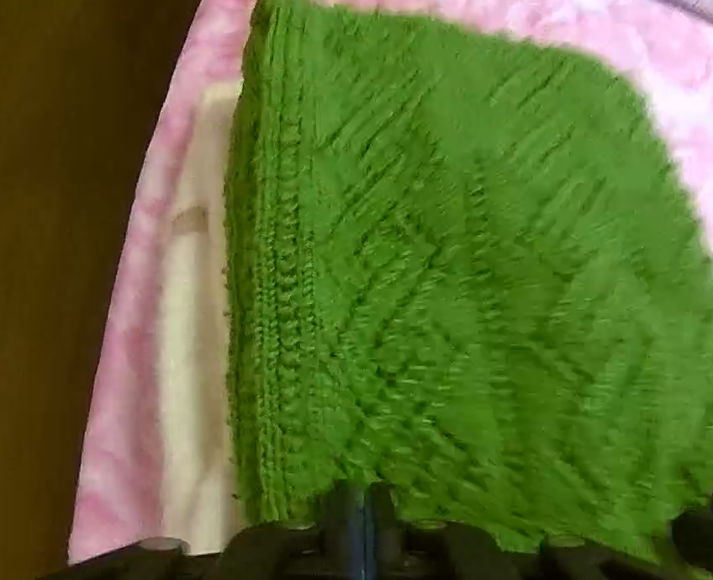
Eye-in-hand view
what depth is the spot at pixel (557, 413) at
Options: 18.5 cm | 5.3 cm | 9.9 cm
18.5 cm
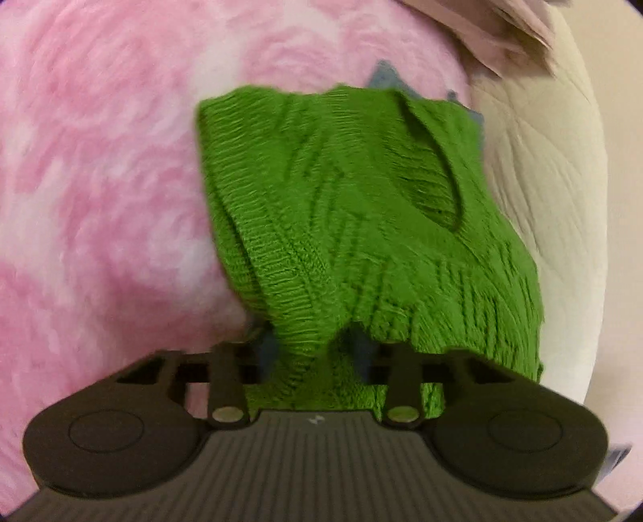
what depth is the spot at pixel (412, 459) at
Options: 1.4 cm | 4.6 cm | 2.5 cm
4.6 cm
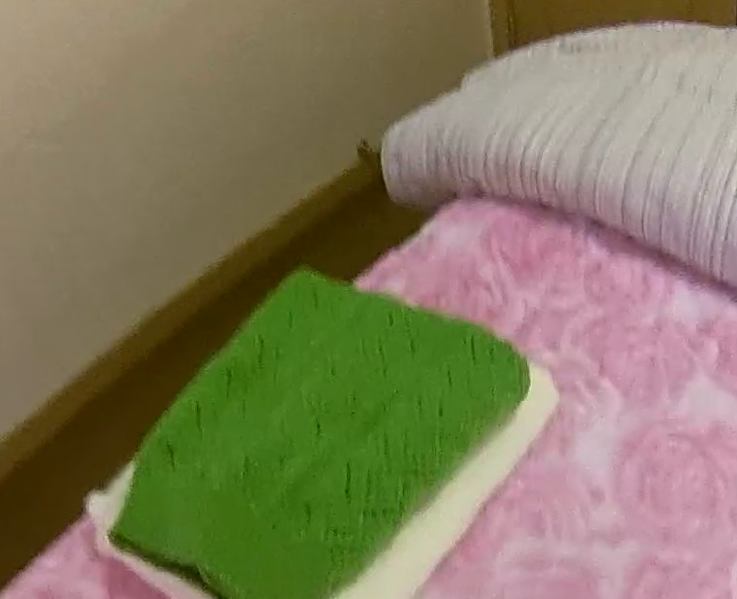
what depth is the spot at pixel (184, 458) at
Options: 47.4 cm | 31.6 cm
47.4 cm
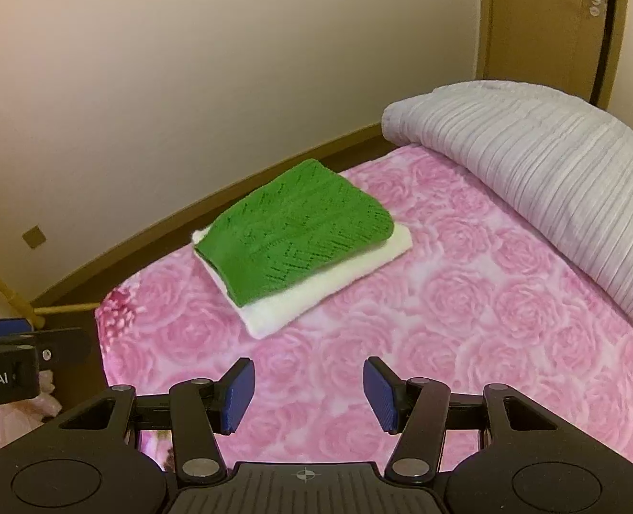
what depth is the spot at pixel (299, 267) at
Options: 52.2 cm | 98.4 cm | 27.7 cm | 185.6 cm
52.2 cm
